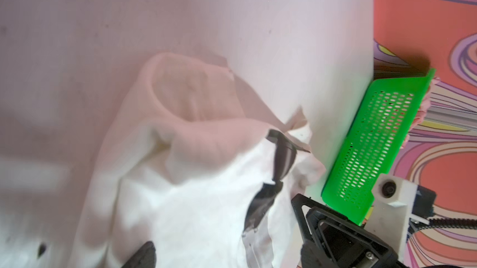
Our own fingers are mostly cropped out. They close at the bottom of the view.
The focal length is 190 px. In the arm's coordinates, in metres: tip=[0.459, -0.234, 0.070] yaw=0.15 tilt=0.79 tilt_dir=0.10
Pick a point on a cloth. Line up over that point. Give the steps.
Cloth: at (191, 214)
Spot straight below the gripper: (185, 213)
Offset right in the image: about 0.004 m
Offset up in the image: about -0.003 m
Image right, in the arm's axes = (cos(yaw), sin(yaw)) = (cos(0.15), sin(0.15)) = (0.989, 0.149)
Image up, in the arm's axes = (-sin(yaw), cos(yaw)) = (-0.149, 0.989)
Move = offset right * image right + offset up * image up = 0.004 * (0.989, 0.149) + (-0.003) * (-0.149, 0.989) = (0.004, -0.002) m
Target = tip + move = (0.459, -0.234) + (0.004, -0.002) = (0.463, -0.236) m
Length of the move = sqrt(0.004^2 + (-0.002)^2) = 0.004 m
Lined up before moving (within 0.02 m)? 0.004 < 0.02, so yes
